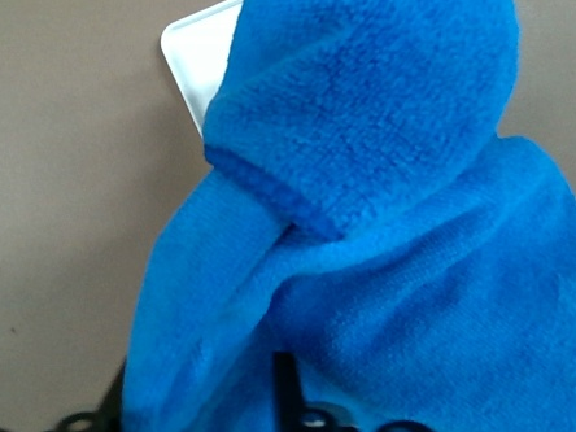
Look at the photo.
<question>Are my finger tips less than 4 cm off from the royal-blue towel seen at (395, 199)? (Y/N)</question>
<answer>N</answer>
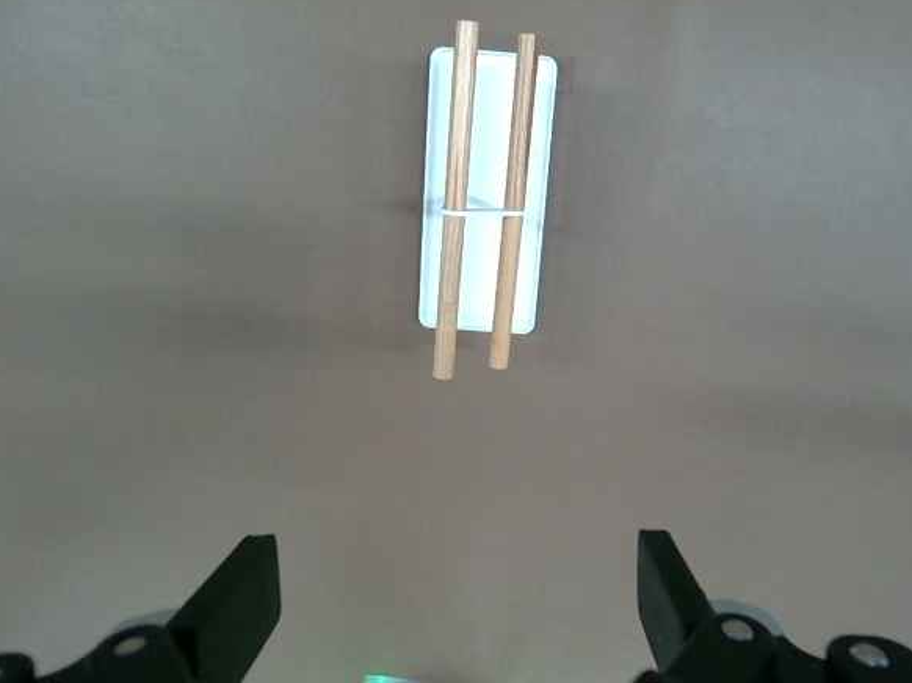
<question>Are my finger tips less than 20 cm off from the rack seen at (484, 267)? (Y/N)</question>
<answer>N</answer>
